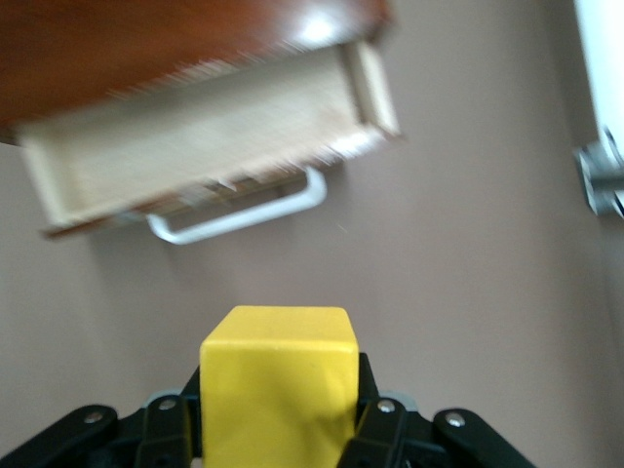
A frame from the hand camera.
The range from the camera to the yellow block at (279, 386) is 12 cm.
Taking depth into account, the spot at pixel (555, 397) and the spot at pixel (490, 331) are 16 cm apart.
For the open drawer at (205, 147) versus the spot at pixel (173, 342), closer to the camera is the open drawer at (205, 147).
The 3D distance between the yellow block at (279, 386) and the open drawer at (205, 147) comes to 32 cm.
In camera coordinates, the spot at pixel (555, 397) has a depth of 59 cm.
